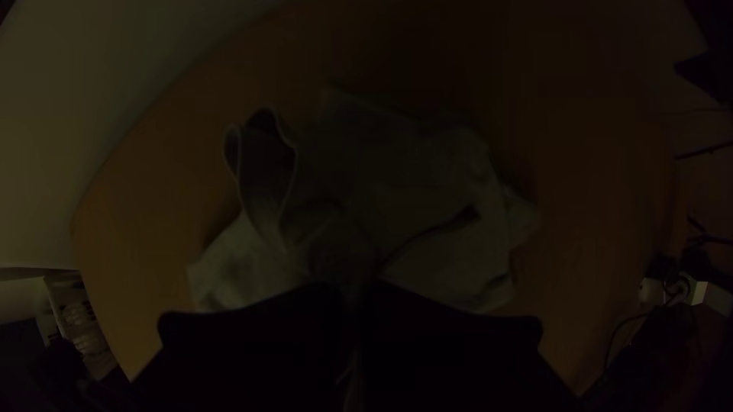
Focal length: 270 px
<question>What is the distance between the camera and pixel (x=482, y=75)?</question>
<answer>25.8 cm</answer>
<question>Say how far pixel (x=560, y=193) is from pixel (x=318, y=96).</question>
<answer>30.9 cm</answer>
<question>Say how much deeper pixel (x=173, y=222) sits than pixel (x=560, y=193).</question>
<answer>4.9 cm</answer>
